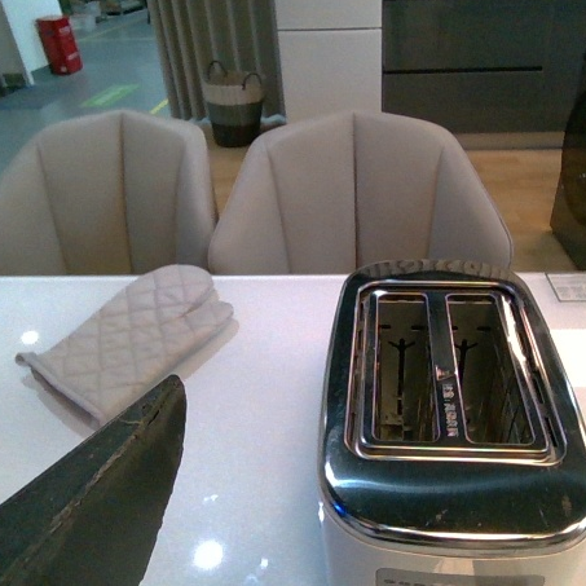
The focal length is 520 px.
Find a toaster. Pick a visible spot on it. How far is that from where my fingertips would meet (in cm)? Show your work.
Where the fingertips would meet: pixel (394, 397), depth ≈ 10.0 cm
Toaster: pixel (458, 484), depth ≈ 25.5 cm
Forward = object depth − fingertip depth = 25.5 − 10.0 = 15.5 cm
Right of the fingertips ≈ 4.4 cm
Down from the fingertips ≈ 7.8 cm
Straight-line distance = √(forward² + right² + down²) = √(15.5² + 4.4² + 7.8²) = 17.9 cm
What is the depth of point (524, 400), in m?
0.31
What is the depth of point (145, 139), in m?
0.93
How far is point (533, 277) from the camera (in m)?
0.76
